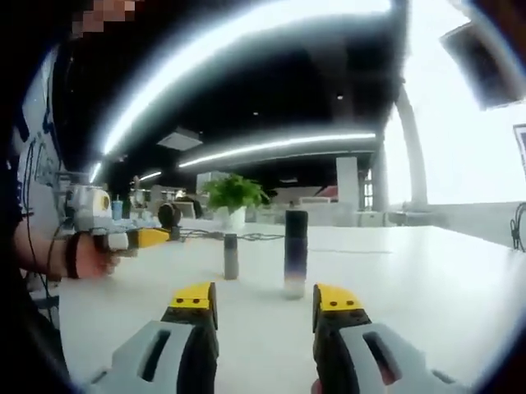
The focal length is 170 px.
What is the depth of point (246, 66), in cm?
180.2
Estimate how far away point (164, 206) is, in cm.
55.7
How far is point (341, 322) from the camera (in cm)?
6.0
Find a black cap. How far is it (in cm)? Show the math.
Location: (297, 219)
Edges: (296, 210), (296, 237)
Size in pixels = 237 − 210 = 27 px
Physical size ≈ 3.4 cm
Distance = focal length × physical size ÷ size in pixels = 170 × 3.4 ÷ 27 = 21.4 cm
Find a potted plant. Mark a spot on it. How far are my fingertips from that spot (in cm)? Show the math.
Where the fingertips would meet: pixel (285, 273), depth ≈ 12.8 cm
Potted plant: pixel (233, 193), depth ≈ 89.2 cm
Forward = object depth − fingertip depth = 89.2 − 12.8 = 76.4 cm
Right of the fingertips ≈ -20.9 cm
Down from the fingertips ≈ -10.5 cm
Distance = √(forward² + right² + down²) = √(76.4² + (-20.9)² + (-10.5)²) = 79.9 cm
